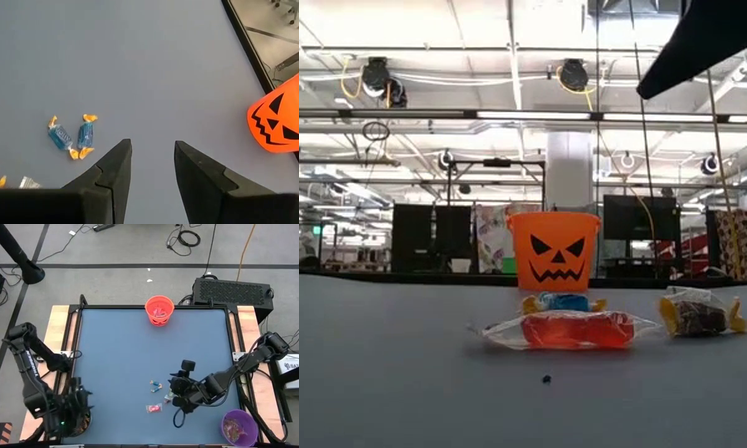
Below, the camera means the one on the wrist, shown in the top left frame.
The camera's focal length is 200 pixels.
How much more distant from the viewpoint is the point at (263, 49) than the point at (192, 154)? Around 101.9 inches
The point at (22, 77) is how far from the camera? Around 9.6 inches
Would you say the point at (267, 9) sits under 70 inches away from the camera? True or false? False
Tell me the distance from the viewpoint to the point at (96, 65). Around 12.0 inches
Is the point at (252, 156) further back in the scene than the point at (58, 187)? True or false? True
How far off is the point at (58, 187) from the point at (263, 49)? Around 120.0 inches
